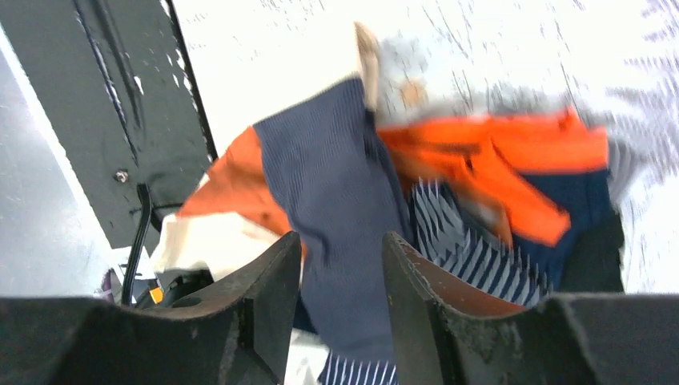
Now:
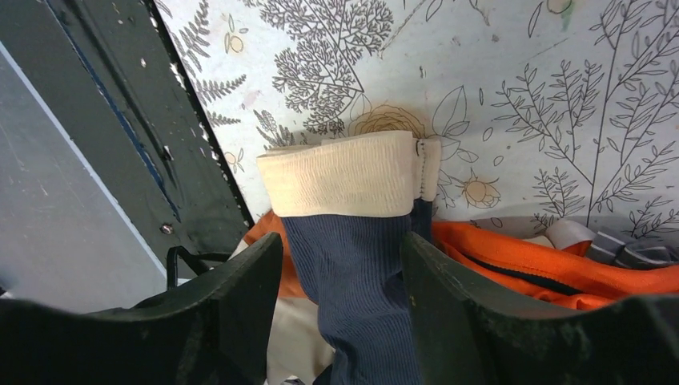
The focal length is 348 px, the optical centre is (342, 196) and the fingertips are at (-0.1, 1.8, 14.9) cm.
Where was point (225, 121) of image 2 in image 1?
[202, 46]
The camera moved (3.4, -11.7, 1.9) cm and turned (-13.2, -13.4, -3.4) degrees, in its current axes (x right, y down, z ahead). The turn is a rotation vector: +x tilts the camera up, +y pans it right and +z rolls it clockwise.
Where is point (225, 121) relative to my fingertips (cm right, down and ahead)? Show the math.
Same point in image 1: (202, 46)
Lens distortion: small
With the camera's turn undone = (202, 46) rotated by (13.2, 13.4, 3.4) degrees = (290, -54)
Parallax in y = -54 - 121 = -175 px
Pixels from centre = -54 - 196 = -250 px
Depth = (focal length * move down - pixels from centre * move ahead) / parallax = (348 * (-11.7) - (-250) * 1.9) / (-175) = (-4071.6 - (-475)) / (-175) = -3596.6 / (-175) = 20.6 cm
Right of the camera = (x - centre x) * depth / focal length = (225 - 342) * 20.6 / 348 = -6.9 cm
Down from the camera = (y - centre y) * depth / focal length = (121 - 196) * 20.6 / 348 = -4.4 cm
From the fingertips = (right, down, depth) - fingertips = (-6.9, -4.4, 20.6) - (-0.1, 1.8, 14.9) = (-6.8, -6.2, 5.7) cm
Is that point where the fingertips would close? no
